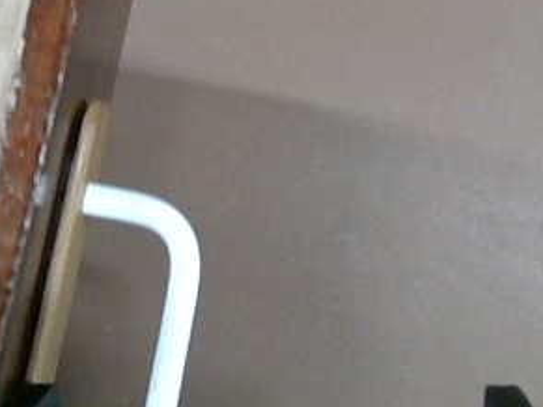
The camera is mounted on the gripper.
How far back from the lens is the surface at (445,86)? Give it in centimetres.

The surface at (445,86) sits about 32.5 cm away.

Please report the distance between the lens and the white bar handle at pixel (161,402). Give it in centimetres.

Maybe 17.3 cm.

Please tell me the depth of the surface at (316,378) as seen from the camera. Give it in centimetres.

Approximately 31.1 cm.

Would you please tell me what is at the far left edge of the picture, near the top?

A worn reddish-brown edge with chipped paint

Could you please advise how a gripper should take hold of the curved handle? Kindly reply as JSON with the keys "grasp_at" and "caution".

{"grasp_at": "the long straight section past the bend, with the fingers closing around the bar", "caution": "approach slowly and avoid hitting the mounting plate or the surface behind it"}

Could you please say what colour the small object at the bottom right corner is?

Black

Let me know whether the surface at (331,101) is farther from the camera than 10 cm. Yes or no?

Yes.

